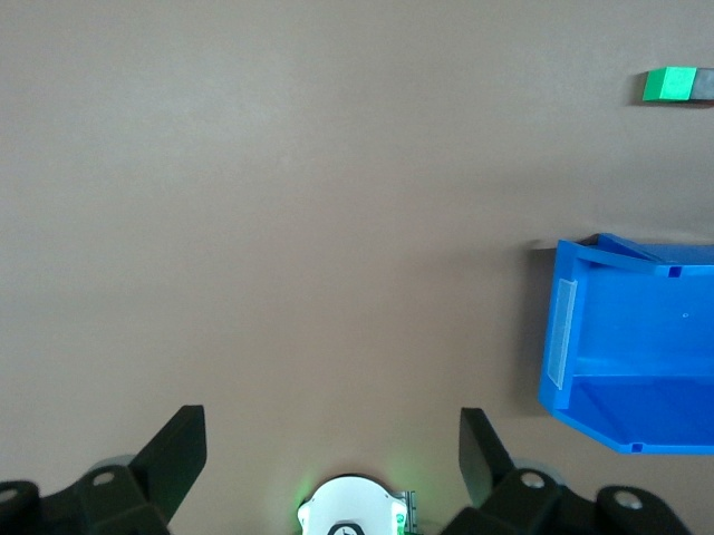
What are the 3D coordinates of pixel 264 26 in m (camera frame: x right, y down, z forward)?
(-0.116, -0.300, 0.523)

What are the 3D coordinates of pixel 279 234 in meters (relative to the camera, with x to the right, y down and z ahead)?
(-0.112, -0.052, 0.598)

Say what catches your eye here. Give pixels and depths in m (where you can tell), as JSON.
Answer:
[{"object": "black cube", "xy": [704, 84]}, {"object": "green cube", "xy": [669, 86], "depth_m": 0.501}]

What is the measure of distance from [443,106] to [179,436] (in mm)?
515

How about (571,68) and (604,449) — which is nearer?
(571,68)

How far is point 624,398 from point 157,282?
0.69m

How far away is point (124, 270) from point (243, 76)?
0.32 m

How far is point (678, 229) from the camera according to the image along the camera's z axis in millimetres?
571

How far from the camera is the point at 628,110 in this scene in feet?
1.75

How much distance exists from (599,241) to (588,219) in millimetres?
34

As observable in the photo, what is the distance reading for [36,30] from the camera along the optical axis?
1.752 feet

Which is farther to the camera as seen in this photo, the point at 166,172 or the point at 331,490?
the point at 331,490

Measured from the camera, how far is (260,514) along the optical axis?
0.74 metres

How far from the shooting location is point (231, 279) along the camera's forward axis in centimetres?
61.9

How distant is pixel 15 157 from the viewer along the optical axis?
0.58 m

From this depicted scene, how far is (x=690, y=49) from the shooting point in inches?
20.05

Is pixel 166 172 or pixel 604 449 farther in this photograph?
pixel 604 449

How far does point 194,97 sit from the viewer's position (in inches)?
21.65
